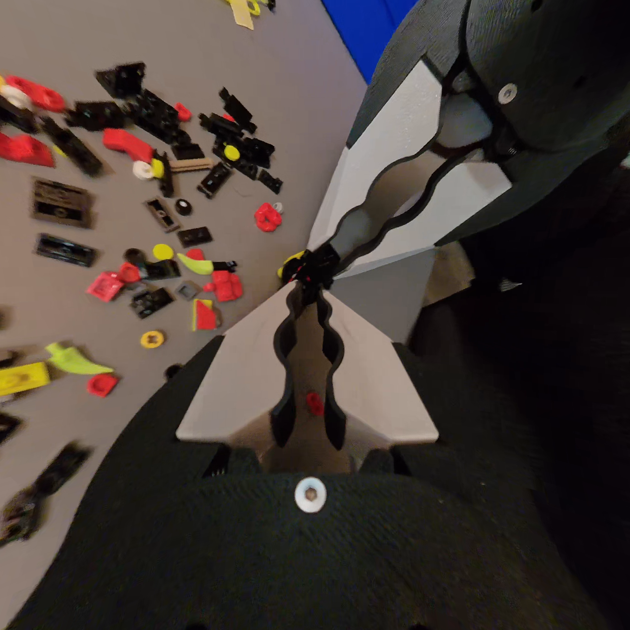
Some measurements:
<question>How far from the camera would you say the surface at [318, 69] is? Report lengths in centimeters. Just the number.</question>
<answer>24.7</answer>
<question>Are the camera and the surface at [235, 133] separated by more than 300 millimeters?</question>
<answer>No.</answer>
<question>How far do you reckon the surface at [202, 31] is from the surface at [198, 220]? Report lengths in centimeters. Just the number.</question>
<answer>13.0</answer>
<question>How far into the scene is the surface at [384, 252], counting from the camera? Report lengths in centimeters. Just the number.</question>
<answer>15.0</answer>
